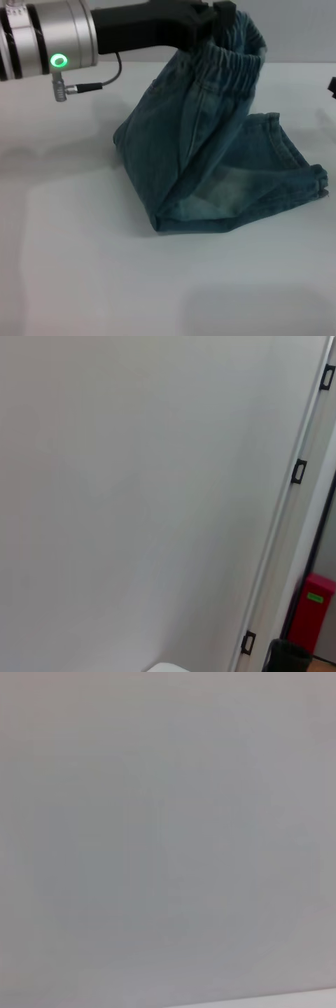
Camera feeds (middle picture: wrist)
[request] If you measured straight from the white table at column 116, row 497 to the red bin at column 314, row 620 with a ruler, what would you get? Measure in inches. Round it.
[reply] About 87in
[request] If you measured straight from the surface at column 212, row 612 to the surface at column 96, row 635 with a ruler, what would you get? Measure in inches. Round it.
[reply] About 18in
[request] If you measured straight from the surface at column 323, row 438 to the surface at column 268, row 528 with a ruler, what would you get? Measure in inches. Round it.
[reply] About 30in
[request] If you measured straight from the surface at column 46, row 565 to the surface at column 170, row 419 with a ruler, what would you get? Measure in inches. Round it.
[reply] About 10in
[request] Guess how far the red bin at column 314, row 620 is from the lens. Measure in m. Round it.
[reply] About 2.42m
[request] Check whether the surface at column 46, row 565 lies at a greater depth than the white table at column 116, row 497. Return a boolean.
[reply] False
